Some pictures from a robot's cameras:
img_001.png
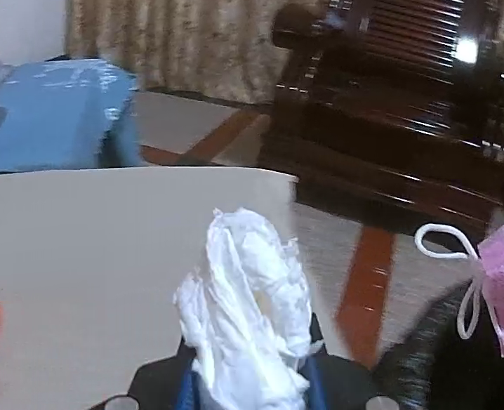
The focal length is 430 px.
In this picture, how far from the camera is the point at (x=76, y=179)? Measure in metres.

Roughly 0.493 metres.

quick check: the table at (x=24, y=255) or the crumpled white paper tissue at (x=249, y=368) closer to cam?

The crumpled white paper tissue.

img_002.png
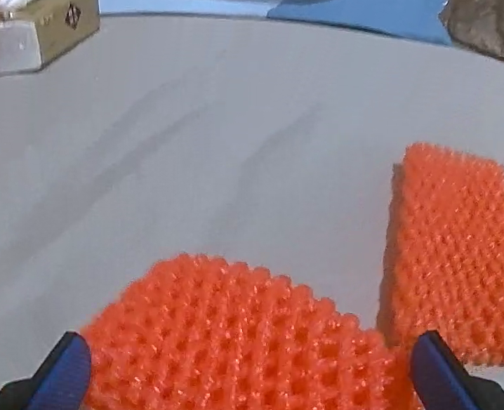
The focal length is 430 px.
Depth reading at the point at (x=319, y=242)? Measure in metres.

Roughly 0.206 metres.

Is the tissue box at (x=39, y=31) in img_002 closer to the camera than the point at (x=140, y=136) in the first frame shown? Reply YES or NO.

YES.

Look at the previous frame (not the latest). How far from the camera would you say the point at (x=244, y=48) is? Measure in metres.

Roughly 2.118 metres.

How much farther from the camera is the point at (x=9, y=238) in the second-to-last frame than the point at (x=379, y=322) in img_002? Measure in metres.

0.218 metres.

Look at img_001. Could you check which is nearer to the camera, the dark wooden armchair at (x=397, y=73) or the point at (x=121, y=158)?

The point at (x=121, y=158).

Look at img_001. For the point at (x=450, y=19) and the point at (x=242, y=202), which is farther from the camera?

The point at (x=450, y=19).

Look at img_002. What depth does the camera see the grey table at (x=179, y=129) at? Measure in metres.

Roughly 0.280 metres.

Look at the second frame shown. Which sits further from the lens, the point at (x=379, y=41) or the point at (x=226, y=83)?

The point at (x=379, y=41).

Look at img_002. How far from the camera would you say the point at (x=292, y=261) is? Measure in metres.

Roughly 0.197 metres.

